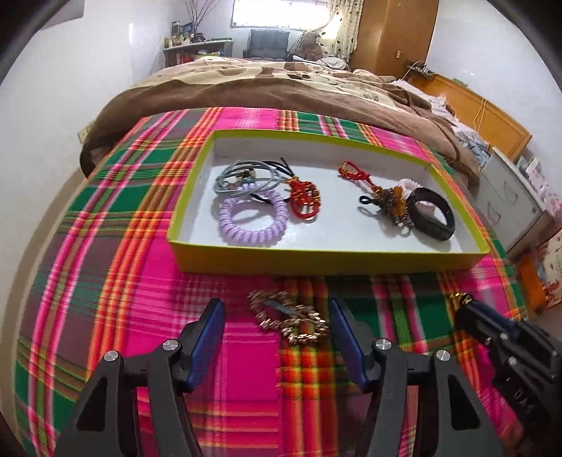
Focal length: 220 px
For the log: distance between the spot at (425, 311) and the spot at (379, 290)?
A) 2.7 centimeters
B) 4.6 centimeters
B
What's the spatial distance between the spot at (219, 68) and the spot at (392, 169)?
A) 102.6 centimeters
B) 52.0 centimeters
A
Please identify which of the spot at (317, 131) and the spot at (236, 166) is nearest the camera.
A) the spot at (317, 131)
B) the spot at (236, 166)
B
How far is the spot at (305, 392) from me, looking through this camera?
A) 1.4 centimeters
B) 10.1 centimeters
C) 2.7 centimeters
D) 5.2 centimeters
B
Compute the depth difference, the spot at (219, 68) minus the spot at (392, 169).
A) 301.5 centimeters
B) 52.4 centimeters
C) 93.8 centimeters
D) 168.2 centimeters
B
How far is the spot at (425, 311) from where the picture was taken?
A) 13.6 centimeters
B) 6.3 centimeters
C) 29.2 centimeters
A
Where along the depth axis is the spot at (379, 290), counting from the camera?
A) 14.4 centimeters
B) 22.6 centimeters
A
